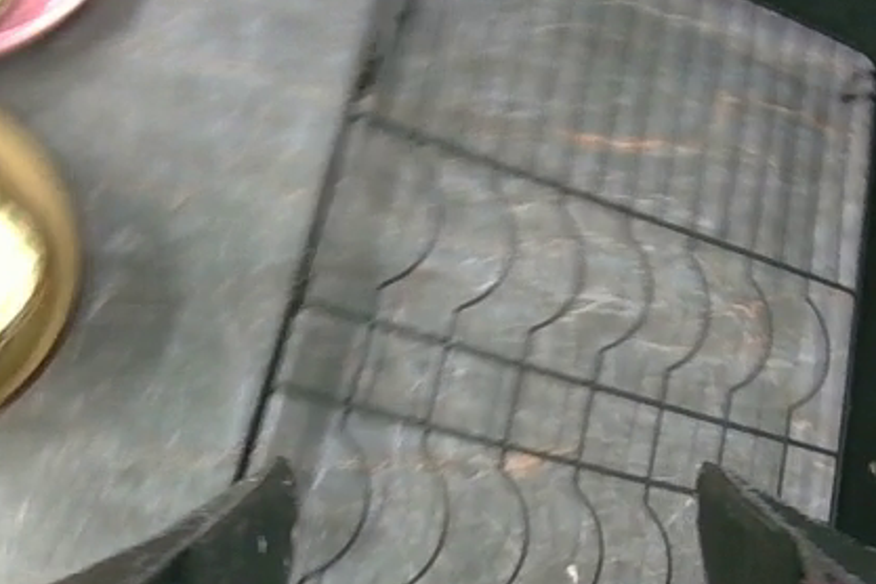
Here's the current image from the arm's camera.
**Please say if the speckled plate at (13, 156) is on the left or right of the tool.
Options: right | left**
left

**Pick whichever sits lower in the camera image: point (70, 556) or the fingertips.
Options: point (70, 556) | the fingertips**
point (70, 556)

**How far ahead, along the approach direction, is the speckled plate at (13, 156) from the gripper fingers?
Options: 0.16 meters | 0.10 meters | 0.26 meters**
0.16 meters

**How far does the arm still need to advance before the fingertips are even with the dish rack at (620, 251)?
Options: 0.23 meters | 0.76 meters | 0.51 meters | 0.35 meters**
0.23 meters

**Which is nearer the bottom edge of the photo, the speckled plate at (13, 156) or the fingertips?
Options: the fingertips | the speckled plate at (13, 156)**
the fingertips

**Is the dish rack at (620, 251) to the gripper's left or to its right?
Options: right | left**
right

